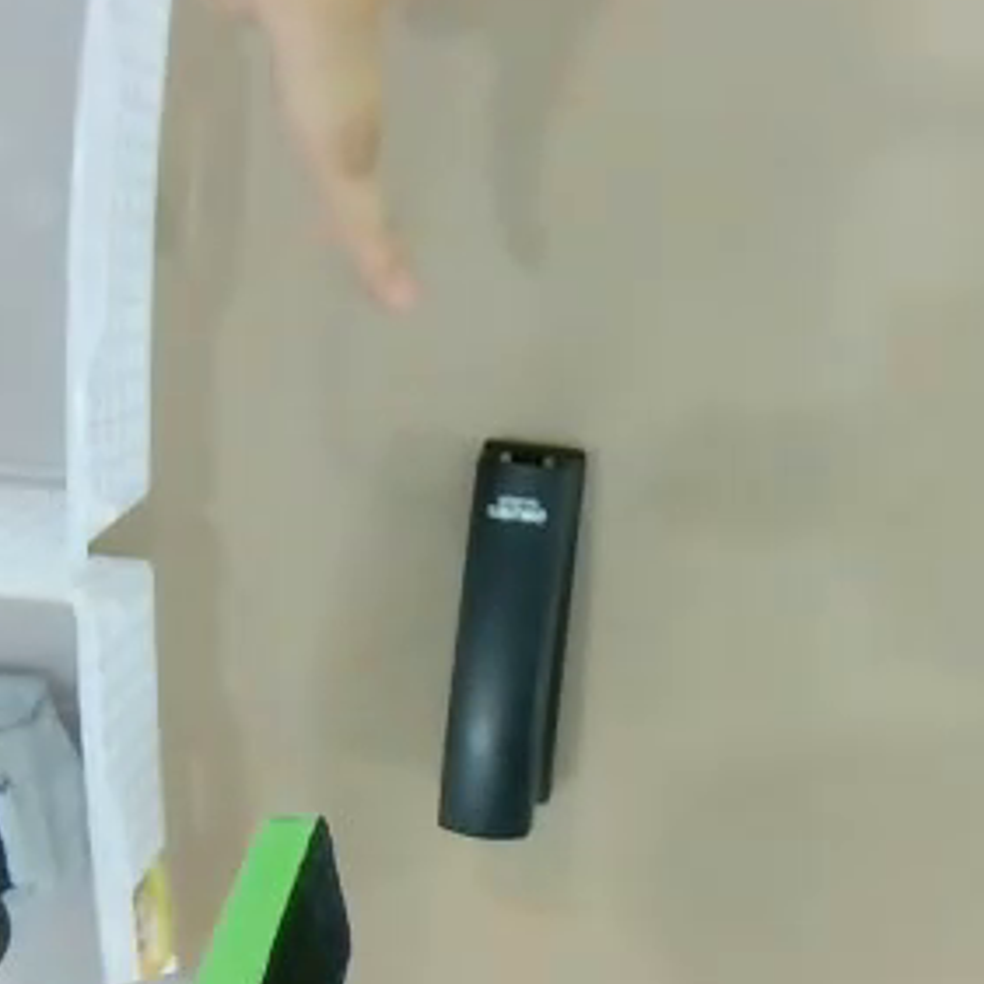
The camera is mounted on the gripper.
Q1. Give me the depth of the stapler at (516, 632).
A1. It's 0.361 meters away.

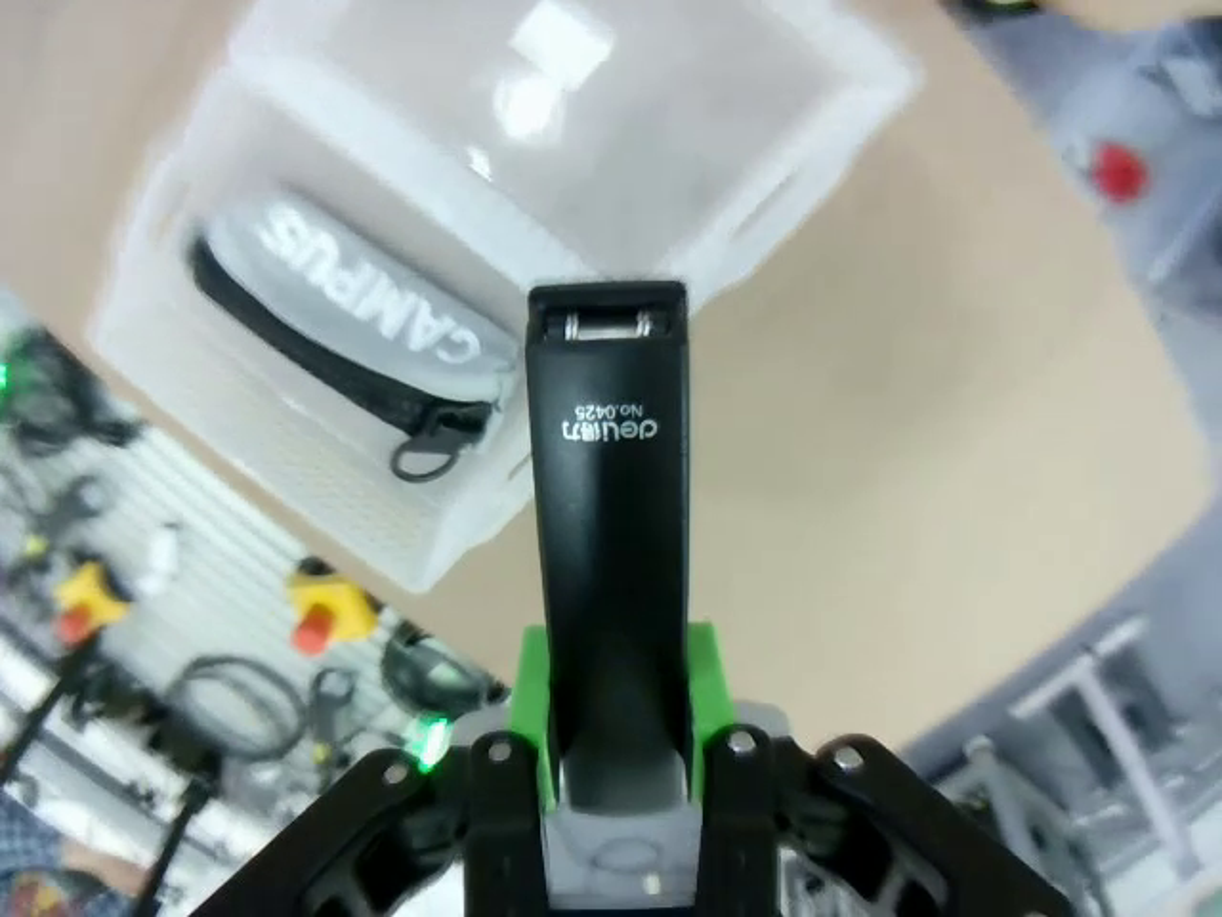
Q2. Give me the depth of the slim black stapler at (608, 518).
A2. It's 0.116 meters away.

